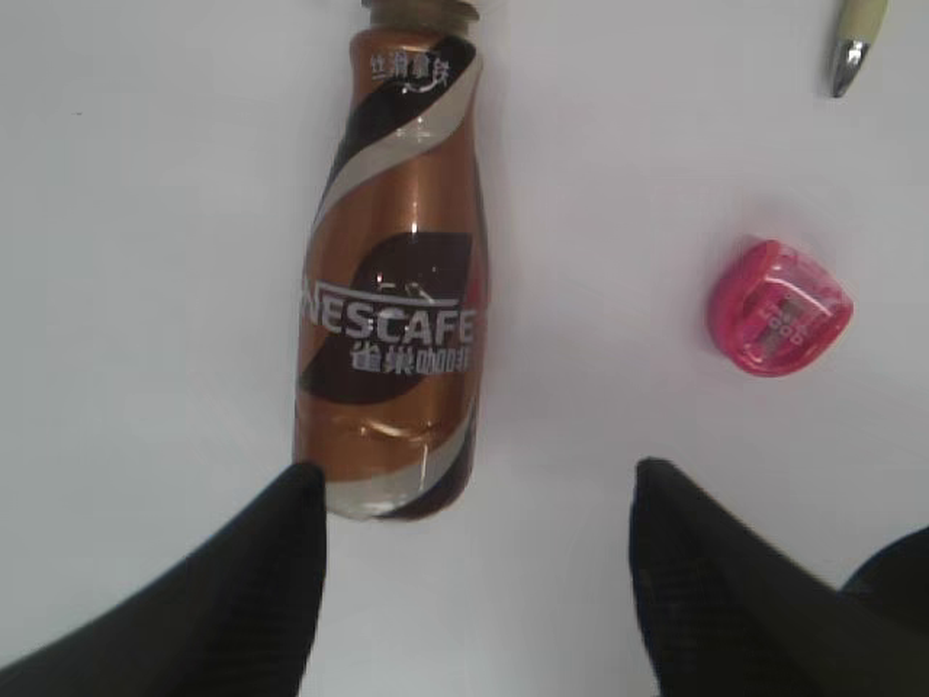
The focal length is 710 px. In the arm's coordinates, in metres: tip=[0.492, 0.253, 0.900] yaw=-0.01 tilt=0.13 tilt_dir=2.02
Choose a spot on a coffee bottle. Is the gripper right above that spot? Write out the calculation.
Coffee bottle: at (395, 269)
Spot straight below the gripper: (495, 322)
Error right in the picture ~ -0.026 m
Error up in the picture ~ 0.028 m
Picture right, in the arm's axes = (cos(yaw), sin(yaw)) = (cos(-0.01), sin(-0.01)) = (1.000, -0.010)
Picture up, in the arm's axes = (-sin(yaw), cos(yaw)) = (0.010, 1.000)
Move = error right * picture right + error up * picture up = -0.026 * (1.000, -0.010) + 0.028 * (0.010, 1.000) = (-0.026, 0.028) m
Target = tip + move = (0.492, 0.253) + (-0.026, 0.028) = (0.466, 0.281) m
Distance to move = sqrt((-0.026)**2 + 0.028**2) = 0.038 m
Lined up (within 0.02 m)? 0.038 >= 0.02, so no
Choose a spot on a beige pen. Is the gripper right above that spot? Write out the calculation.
Beige pen: at (865, 22)
Spot straight below the gripper: (495, 322)
Error right in the picture ~ 0.108 m
Error up in the picture ~ 0.095 m
Picture right, in the arm's axes = (cos(yaw), sin(yaw)) = (cos(-0.01), sin(-0.01)) = (1.000, -0.010)
Picture up, in the arm's axes = (-sin(yaw), cos(yaw)) = (0.010, 1.000)
Move = error right * picture right + error up * picture up = 0.108 * (1.000, -0.010) + 0.095 * (0.010, 1.000) = (0.109, 0.094) m
Target = tip + move = (0.492, 0.253) + (0.109, 0.094) = (0.601, 0.347) m
Distance to move = sqrt(0.109**2 + 0.094**2) = 0.144 m
Lined up (within 0.02 m)? 0.144 >= 0.02, so no
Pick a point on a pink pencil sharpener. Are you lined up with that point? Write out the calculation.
Pink pencil sharpener: at (778, 308)
Spot straight below the gripper: (495, 322)
Error right in the picture ~ 0.089 m
Error up in the picture ~ 0.010 m
Picture right, in the arm's axes = (cos(yaw), sin(yaw)) = (cos(-0.01), sin(-0.01)) = (1.000, -0.010)
Picture up, in the arm's axes = (-sin(yaw), cos(yaw)) = (0.010, 1.000)
Move = error right * picture right + error up * picture up = 0.089 * (1.000, -0.010) + 0.010 * (0.010, 1.000) = (0.089, 0.009) m
Target = tip + move = (0.492, 0.253) + (0.089, 0.009) = (0.581, 0.262) m
Distance to move = sqrt(0.089**2 + 0.009**2) = 0.089 m
Lined up (within 0.02 m)? 0.089 >= 0.02, so no
